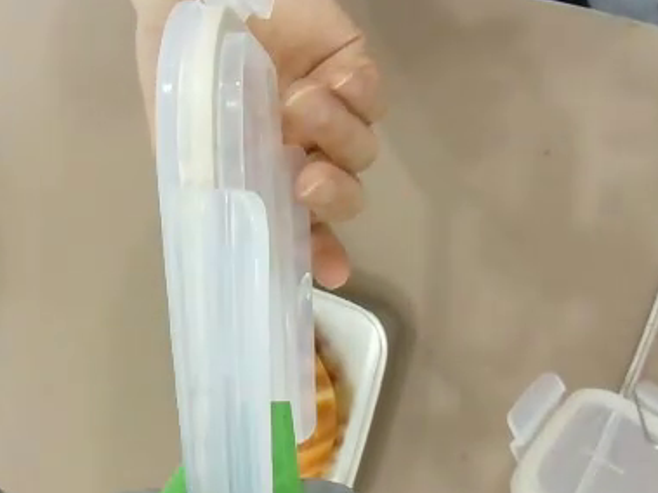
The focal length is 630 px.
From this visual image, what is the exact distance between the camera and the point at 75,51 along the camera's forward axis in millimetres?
564

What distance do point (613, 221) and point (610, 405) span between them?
11.4cm

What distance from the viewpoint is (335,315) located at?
0.438 meters

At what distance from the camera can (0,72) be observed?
2.031 ft

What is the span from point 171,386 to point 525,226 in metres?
0.318

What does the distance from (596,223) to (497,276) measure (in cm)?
7.3

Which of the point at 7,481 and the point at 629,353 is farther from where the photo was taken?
the point at 7,481

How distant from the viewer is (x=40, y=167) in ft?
1.918

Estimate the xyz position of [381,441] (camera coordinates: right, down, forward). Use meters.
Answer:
(0.039, 0.139, 0.435)

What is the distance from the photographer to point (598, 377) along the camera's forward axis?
0.369 meters

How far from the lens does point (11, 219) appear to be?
0.606 m

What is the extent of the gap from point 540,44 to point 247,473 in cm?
35.2

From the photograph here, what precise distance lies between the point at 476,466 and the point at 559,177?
0.650ft

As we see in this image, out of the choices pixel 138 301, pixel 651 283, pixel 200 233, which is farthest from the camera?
pixel 138 301

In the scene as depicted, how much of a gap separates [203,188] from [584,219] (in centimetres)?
31.8

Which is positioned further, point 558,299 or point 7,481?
point 7,481

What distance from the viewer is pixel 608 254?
1.199 feet

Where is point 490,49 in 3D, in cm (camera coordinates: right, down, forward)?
(10.6, -13.0, 39.2)

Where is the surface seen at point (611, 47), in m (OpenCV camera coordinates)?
(0.179, -0.127, 0.358)

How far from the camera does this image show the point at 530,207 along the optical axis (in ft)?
1.266

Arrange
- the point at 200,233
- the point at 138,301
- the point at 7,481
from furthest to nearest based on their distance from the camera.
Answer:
1. the point at 7,481
2. the point at 138,301
3. the point at 200,233

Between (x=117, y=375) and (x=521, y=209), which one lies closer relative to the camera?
(x=521, y=209)

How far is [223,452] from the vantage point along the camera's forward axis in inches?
4.35
